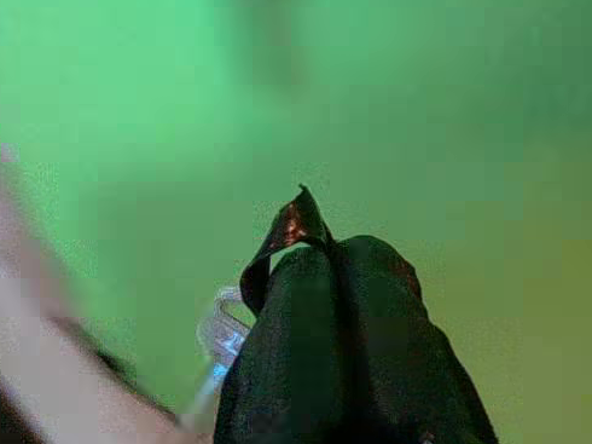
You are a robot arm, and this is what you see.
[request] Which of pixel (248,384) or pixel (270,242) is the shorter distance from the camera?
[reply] pixel (248,384)
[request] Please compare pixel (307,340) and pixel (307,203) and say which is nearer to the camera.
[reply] pixel (307,340)
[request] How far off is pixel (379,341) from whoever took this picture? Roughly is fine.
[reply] 62mm
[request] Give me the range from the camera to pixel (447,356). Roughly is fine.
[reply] 66mm
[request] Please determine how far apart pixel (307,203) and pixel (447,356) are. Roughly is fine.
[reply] 47mm
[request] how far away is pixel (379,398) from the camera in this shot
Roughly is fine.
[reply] 57mm
